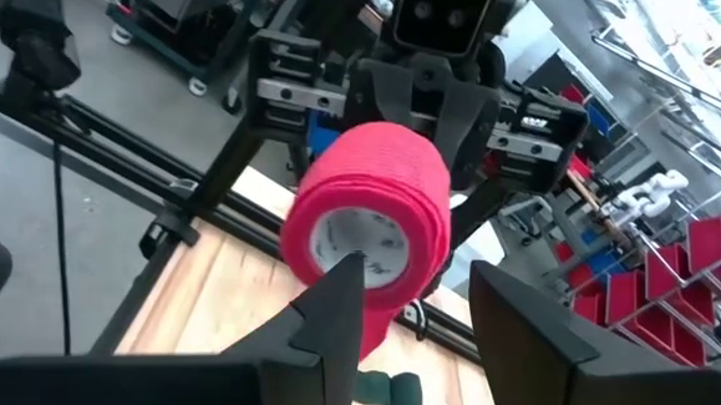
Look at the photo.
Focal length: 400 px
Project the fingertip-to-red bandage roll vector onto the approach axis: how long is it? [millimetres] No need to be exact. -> Approx. 6 millimeters.
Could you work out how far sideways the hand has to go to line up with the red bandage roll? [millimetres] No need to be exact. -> Probably 14 millimeters to the left.
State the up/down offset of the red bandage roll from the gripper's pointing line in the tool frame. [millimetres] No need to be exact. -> Shift 16 millimeters up to line up.
